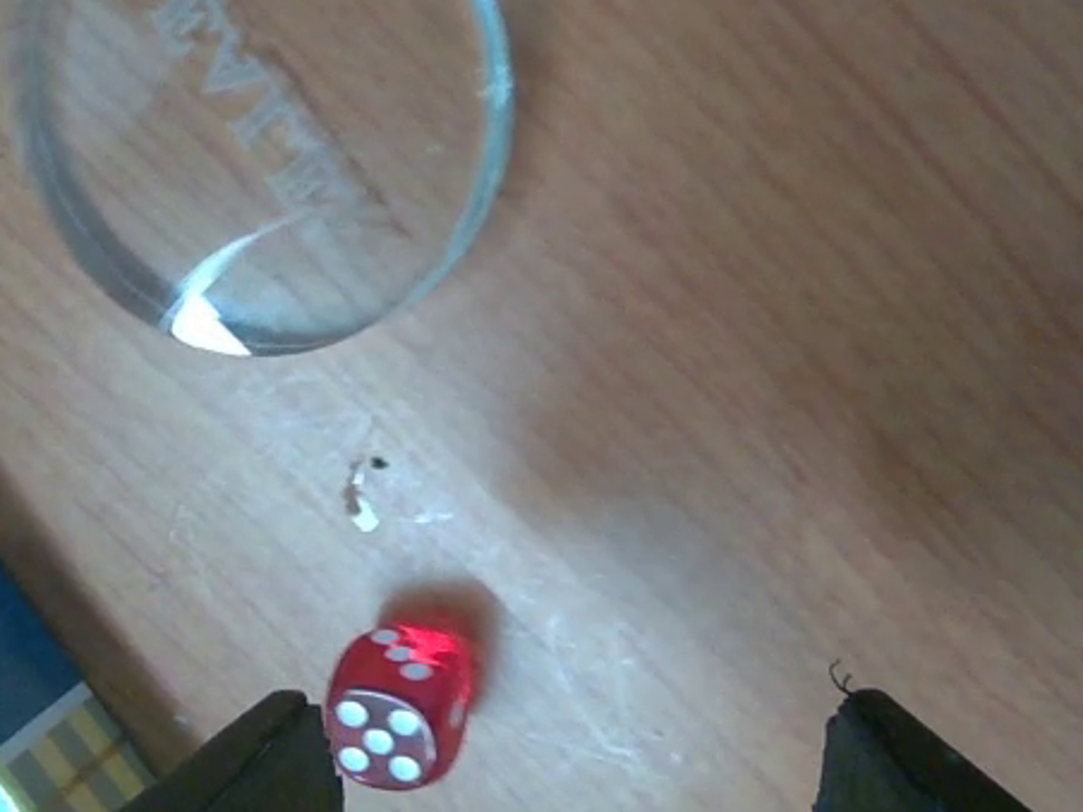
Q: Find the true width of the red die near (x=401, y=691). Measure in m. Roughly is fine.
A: about 0.02 m
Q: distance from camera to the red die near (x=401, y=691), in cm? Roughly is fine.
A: about 12 cm
